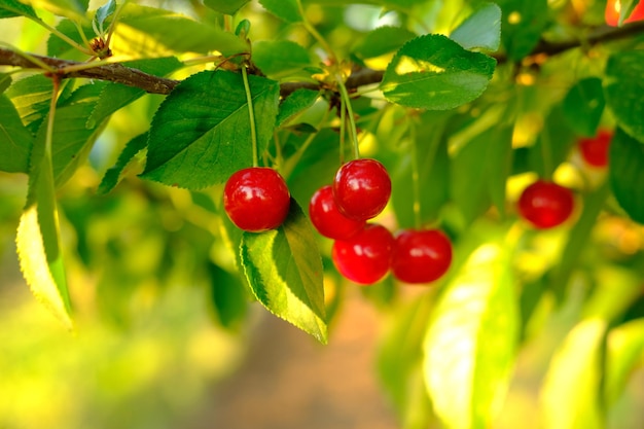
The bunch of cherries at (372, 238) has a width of 45 millimeters.
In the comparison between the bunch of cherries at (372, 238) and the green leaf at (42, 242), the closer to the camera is the green leaf.
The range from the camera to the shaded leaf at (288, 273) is 279 millimeters.
